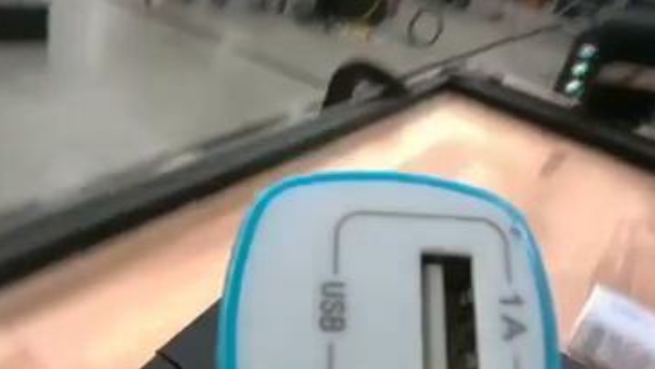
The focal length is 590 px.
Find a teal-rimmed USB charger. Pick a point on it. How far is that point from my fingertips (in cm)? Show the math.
Where the fingertips would meet: at (342, 302), depth ≈ 11.0 cm
Teal-rimmed USB charger: at (387, 342), depth ≈ 6.4 cm
Ahead = object depth - fingertip depth = 6.4 - 11.0 = -4.6 cm
Right of the fingertips ≈ 0.1 cm
Down from the fingertips ≈ -0.3 cm
Total distance = √(ahead² + right² + down²) = √((-4.6)² + 0.1² + (-0.3)²) = 4.6 cm
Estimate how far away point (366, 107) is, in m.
0.52
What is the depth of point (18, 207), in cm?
169.9
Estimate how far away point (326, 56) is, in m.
3.59
